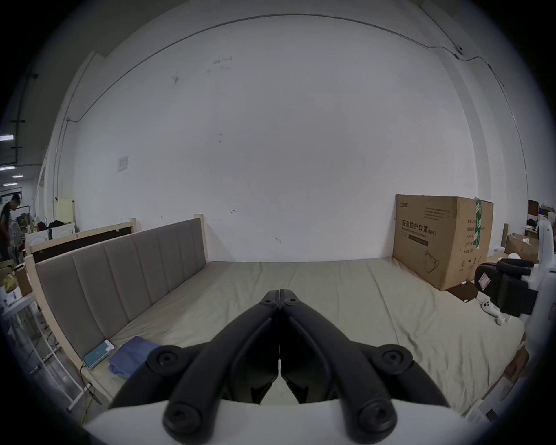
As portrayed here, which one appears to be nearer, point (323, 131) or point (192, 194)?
point (323, 131)

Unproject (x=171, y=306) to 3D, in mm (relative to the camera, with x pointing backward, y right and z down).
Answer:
(-598, -497, 389)

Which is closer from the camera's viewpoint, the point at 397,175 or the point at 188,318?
the point at 188,318

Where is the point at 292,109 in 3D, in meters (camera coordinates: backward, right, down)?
(-1.020, 0.104, -0.834)

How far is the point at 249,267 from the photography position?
1.09 m

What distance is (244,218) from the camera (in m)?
1.18

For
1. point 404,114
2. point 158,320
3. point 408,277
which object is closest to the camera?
point 158,320

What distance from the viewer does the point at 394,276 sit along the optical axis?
79.5cm

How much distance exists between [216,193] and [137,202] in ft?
3.13

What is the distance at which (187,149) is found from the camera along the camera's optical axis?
3.725 feet

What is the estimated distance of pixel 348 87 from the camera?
932mm

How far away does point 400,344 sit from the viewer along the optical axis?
335mm

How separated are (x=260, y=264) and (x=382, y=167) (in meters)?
1.15

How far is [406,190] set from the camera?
1026 millimetres

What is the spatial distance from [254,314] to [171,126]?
1.68 m

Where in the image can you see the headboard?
(120, 282)

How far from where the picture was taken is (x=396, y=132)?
0.95 m

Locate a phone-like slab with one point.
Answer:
(100, 352)

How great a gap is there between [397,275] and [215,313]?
3.287 feet
